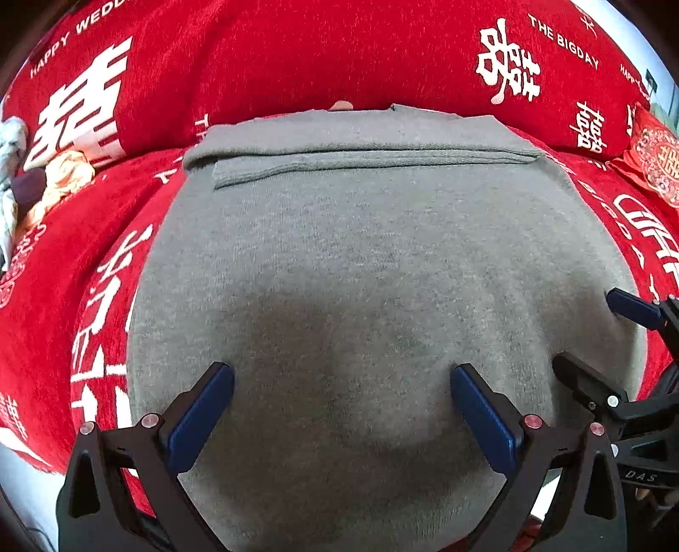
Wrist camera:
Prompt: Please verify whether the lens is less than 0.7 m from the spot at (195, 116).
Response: yep

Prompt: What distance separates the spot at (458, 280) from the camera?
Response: 0.128 m

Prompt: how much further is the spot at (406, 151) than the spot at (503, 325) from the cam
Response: 0.079 m

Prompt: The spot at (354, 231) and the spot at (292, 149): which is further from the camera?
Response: the spot at (292, 149)

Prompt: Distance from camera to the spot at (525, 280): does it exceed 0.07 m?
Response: yep

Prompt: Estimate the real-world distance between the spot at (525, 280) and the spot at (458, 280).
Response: 0.048 m

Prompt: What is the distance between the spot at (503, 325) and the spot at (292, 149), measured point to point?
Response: 0.198 m

